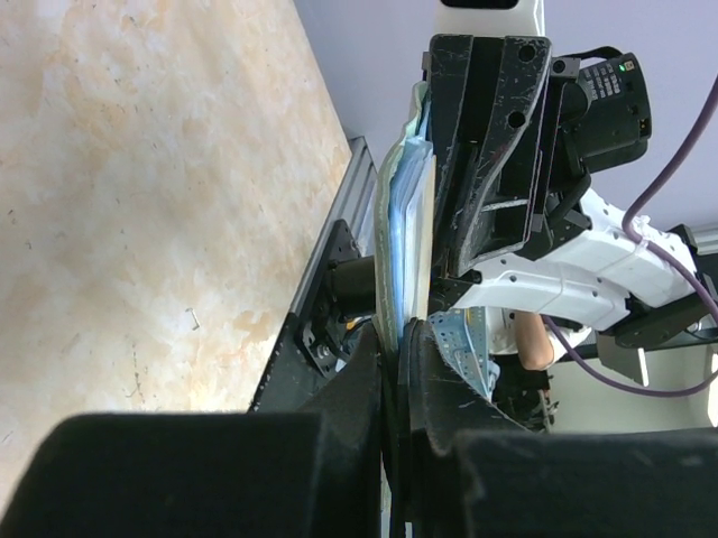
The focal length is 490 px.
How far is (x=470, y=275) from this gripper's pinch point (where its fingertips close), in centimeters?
30.9

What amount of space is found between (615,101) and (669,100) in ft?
1.468

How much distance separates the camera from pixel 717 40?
557mm

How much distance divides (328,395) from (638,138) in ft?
0.945

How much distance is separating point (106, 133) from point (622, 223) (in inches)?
15.33

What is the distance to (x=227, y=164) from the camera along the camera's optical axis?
39.5 centimetres

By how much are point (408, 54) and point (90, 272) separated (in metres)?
0.531

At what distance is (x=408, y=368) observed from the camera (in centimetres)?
11.3

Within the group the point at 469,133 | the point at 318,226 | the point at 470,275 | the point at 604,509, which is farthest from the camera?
the point at 318,226

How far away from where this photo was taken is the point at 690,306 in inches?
17.66

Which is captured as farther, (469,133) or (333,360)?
(333,360)

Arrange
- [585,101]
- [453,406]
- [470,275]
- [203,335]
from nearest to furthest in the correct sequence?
[453,406] < [585,101] < [203,335] < [470,275]

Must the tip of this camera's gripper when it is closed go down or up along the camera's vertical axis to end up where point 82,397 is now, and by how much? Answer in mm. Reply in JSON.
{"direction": "down", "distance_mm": 42}

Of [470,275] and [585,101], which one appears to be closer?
[585,101]

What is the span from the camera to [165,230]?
0.316 metres

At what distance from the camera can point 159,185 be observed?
319 mm

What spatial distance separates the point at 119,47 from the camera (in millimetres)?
307

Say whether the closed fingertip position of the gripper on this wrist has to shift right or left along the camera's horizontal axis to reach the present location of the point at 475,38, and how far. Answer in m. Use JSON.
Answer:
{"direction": "right", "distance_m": 0.044}

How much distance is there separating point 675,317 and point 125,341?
1.607 ft

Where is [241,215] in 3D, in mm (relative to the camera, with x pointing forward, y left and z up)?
(401, 94, 43)

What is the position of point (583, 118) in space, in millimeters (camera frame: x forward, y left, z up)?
(290, -140, 94)

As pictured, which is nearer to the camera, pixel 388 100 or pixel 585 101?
pixel 585 101

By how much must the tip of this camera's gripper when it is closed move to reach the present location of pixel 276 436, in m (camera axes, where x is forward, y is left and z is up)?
(-0.113, 0.019, 0.007)

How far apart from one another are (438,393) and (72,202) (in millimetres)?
236

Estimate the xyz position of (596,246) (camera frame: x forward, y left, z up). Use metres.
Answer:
(0.394, -0.201, 0.020)

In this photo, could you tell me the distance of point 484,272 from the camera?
1.482 ft

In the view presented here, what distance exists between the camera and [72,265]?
0.821 ft
